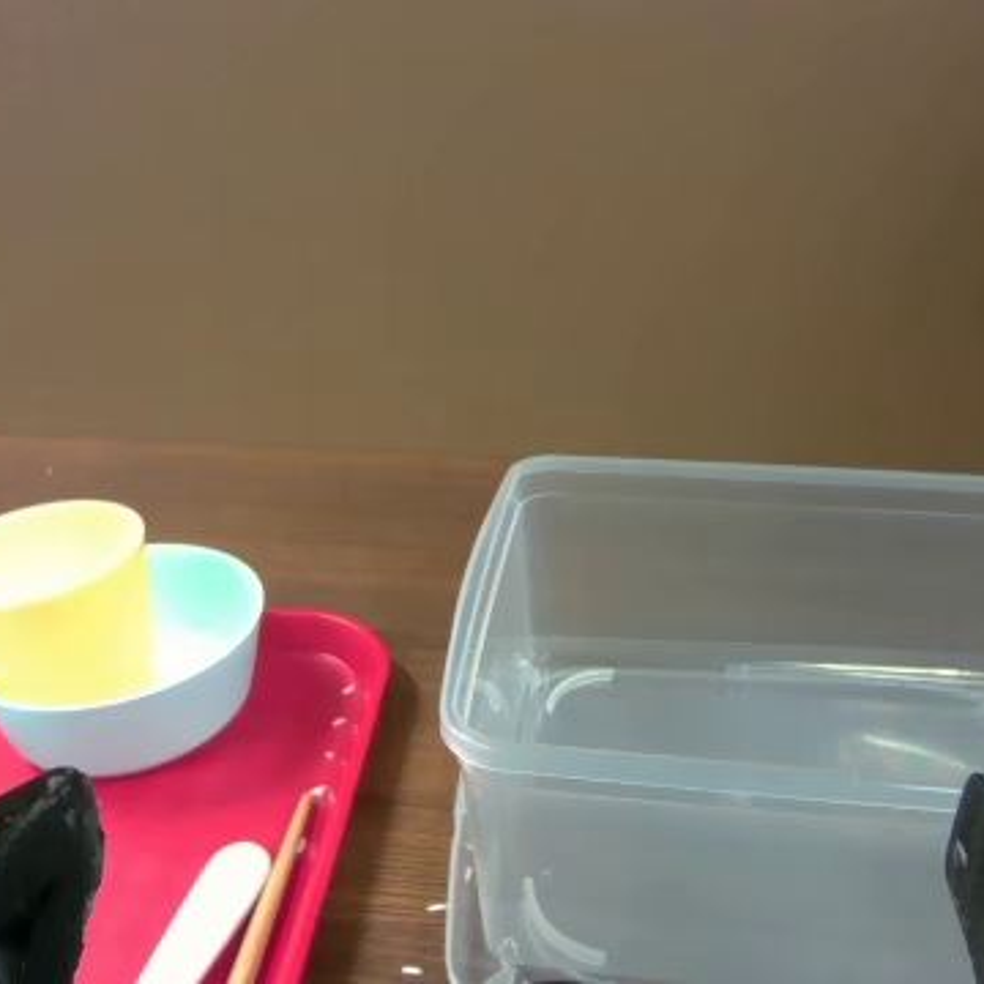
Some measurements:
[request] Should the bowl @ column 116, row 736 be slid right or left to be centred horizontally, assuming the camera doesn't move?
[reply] right
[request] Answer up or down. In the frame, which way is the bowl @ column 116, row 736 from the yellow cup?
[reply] down
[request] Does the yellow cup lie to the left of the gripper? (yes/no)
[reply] yes
